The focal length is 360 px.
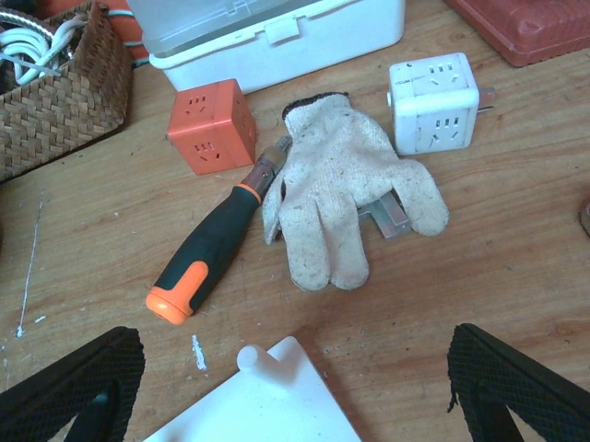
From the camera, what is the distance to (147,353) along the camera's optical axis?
26.3cm

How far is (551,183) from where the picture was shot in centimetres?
25.6

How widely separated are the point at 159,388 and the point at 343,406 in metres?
0.127

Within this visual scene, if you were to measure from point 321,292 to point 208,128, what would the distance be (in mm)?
162

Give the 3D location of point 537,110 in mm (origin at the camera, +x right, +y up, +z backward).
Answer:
(203, 89, -293)

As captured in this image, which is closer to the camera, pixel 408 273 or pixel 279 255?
pixel 408 273

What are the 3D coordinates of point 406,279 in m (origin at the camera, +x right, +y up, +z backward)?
(0.078, -0.041, -0.245)

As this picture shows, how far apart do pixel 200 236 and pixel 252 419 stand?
12.7 centimetres

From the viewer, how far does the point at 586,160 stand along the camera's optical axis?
0.849ft

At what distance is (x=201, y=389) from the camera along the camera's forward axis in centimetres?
23.8

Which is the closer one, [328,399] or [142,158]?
[328,399]

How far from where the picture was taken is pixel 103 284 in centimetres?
30.7

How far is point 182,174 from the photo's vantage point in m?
0.358

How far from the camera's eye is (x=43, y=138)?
0.388m

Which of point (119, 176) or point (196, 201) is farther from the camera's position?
point (119, 176)

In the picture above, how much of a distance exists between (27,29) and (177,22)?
190mm

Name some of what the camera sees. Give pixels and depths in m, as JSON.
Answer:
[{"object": "white plate", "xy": [268, 405], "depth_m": 0.209}, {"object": "upright peg", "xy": [251, 357], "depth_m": 0.166}]

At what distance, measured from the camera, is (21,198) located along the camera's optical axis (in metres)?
0.402
